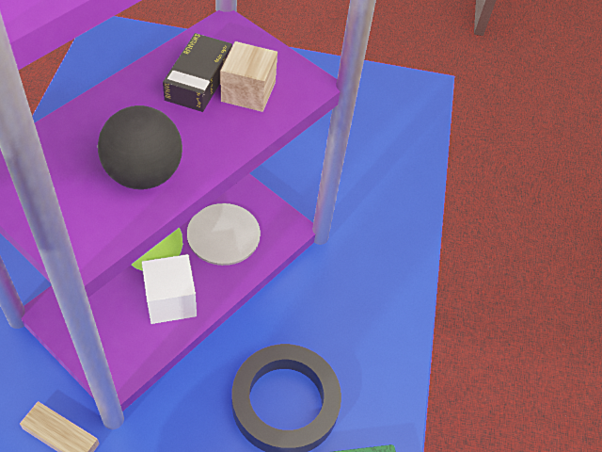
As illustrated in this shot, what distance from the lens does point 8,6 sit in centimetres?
37.1

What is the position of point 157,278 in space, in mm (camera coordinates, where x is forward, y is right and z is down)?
(763, -150, 55)

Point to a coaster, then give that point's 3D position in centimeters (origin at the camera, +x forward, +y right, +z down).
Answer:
(223, 234), at (85.7, -9.1, 0.9)

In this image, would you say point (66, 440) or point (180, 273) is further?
point (180, 273)

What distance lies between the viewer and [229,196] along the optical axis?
0.90 m

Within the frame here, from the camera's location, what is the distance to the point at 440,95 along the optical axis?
105.2cm

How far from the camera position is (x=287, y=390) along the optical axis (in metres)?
0.77

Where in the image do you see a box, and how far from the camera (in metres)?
(197, 72), 0.650 metres

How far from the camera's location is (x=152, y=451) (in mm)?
724

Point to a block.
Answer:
[57, 430]

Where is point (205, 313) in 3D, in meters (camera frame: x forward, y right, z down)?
(0.799, -0.104, 0.095)

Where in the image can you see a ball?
(139, 147)

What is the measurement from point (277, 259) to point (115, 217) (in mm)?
296

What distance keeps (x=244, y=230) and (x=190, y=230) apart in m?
0.06

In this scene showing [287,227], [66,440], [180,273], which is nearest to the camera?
[66,440]

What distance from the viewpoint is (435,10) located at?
248.5 centimetres

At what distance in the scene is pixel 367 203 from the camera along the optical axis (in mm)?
928

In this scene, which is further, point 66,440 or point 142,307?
point 142,307

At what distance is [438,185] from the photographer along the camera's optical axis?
3.135 ft

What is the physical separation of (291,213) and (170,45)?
0.880 feet

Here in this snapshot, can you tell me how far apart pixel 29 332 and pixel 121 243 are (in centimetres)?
28.7
